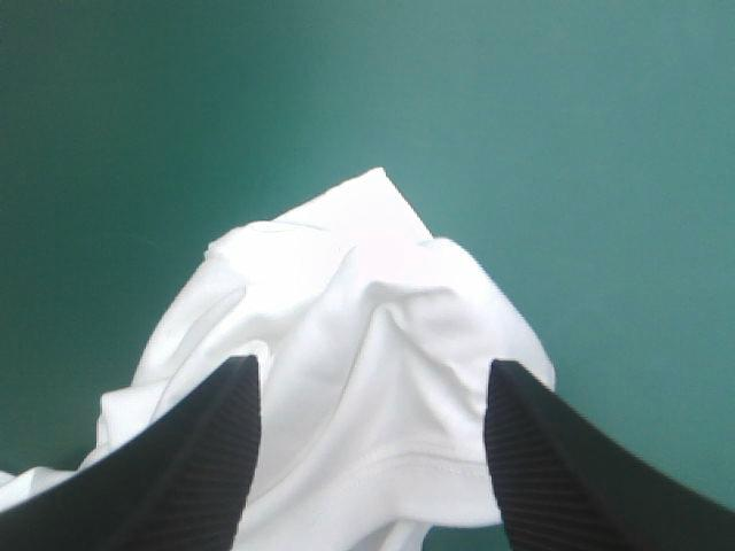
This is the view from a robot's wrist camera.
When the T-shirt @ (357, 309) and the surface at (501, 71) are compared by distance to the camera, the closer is the T-shirt @ (357, 309).
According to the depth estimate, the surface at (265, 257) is 18.6 centimetres from the camera.
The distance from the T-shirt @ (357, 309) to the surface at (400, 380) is 3.0 centimetres.
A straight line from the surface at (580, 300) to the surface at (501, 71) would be 9.2 centimetres long.
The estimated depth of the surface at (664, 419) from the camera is 20.3 centimetres.
